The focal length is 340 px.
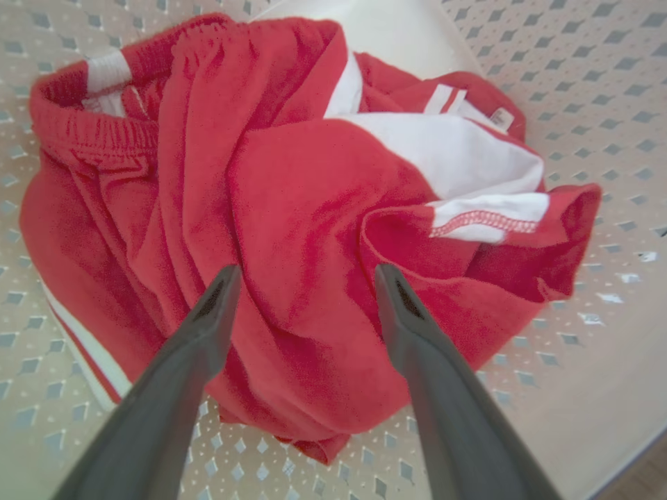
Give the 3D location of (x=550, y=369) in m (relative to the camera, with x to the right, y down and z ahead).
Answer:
(0.098, 0.054, 0.162)

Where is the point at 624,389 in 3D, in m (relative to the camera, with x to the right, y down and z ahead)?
(0.112, 0.054, 0.138)

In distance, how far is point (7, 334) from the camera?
0.132 meters

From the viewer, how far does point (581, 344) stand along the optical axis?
16.0cm

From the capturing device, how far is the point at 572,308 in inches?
6.70

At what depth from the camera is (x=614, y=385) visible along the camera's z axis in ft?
0.463

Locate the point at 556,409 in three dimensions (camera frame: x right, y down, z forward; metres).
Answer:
(0.093, 0.067, 0.150)

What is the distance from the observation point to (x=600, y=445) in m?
0.130

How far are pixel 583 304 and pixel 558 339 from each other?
0.067ft

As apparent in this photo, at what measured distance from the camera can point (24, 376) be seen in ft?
0.442

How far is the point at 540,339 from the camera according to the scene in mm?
173

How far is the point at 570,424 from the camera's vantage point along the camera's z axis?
14.3 centimetres

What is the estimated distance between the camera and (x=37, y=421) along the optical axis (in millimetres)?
133
